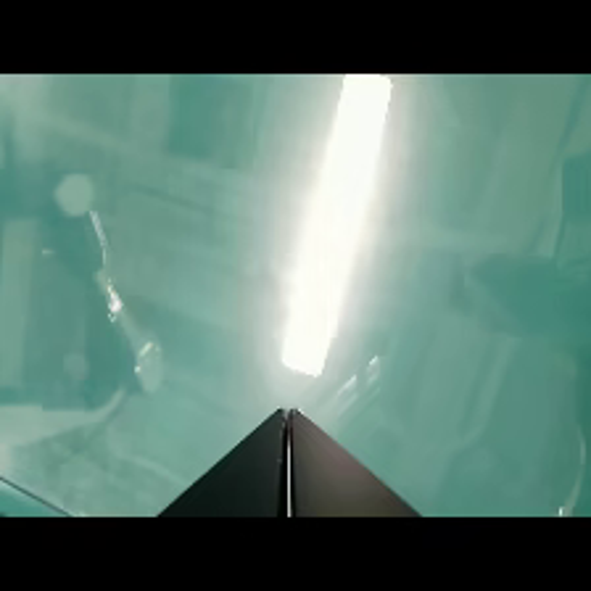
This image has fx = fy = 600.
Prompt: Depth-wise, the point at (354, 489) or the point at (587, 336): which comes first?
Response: the point at (354, 489)

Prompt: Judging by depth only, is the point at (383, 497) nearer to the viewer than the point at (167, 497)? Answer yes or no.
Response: yes

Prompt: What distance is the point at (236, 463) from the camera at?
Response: 6.0in

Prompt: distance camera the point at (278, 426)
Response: 7.1in

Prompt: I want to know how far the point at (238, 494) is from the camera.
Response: 5.3in

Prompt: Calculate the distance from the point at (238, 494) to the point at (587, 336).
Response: 8.7in

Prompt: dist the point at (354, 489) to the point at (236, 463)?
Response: 1.3in

